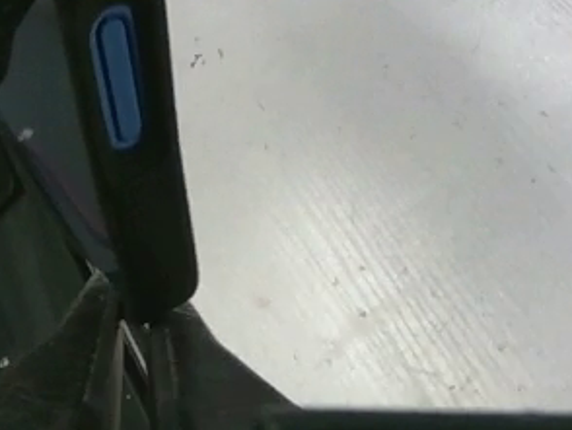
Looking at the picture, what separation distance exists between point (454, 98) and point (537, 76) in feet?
0.11

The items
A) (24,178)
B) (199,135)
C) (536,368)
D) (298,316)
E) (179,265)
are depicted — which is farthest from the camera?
(24,178)

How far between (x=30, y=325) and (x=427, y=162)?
0.836 ft

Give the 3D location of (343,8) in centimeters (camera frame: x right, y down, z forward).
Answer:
(2.7, -10.1, 38.4)

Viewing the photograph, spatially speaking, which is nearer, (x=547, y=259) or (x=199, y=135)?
(x=547, y=259)

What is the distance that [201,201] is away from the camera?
1.341ft

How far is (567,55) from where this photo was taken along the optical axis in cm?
33.3

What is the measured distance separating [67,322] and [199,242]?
0.958 ft

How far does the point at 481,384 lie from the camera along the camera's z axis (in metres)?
0.33

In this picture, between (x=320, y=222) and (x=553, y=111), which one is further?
(x=320, y=222)

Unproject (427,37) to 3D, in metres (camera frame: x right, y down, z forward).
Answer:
(0.062, -0.080, 0.361)

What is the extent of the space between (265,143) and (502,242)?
0.409 ft

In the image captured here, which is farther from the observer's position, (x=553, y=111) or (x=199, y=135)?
(x=199, y=135)

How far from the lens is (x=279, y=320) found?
1.237 ft

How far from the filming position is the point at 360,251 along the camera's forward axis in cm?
36.3

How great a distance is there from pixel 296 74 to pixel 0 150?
21.1 centimetres

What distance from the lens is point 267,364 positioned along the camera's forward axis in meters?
0.38

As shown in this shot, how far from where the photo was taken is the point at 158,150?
93 mm

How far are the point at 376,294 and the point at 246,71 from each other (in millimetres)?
136

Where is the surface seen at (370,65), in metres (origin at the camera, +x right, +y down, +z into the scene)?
(0.039, -0.071, 0.373)

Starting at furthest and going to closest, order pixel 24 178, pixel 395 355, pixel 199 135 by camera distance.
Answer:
pixel 24 178 → pixel 199 135 → pixel 395 355

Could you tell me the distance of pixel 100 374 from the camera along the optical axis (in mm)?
93

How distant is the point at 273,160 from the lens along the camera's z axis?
391 millimetres
